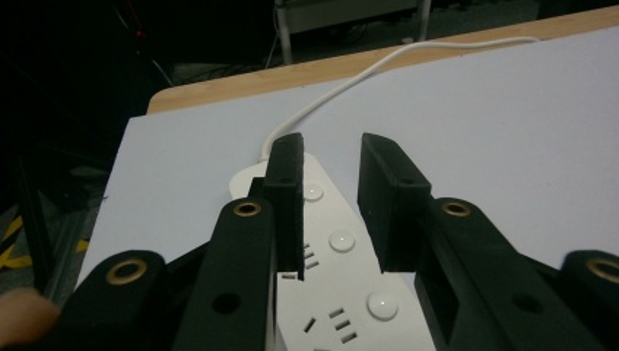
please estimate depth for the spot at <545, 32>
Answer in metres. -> approximately 0.45 m
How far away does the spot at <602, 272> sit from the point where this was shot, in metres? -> approximately 0.06 m
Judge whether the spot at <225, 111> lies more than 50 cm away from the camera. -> no
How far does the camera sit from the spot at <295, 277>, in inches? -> approximately 7 in
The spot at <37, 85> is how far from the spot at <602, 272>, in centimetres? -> approximately 140 cm
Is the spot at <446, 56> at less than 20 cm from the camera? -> no
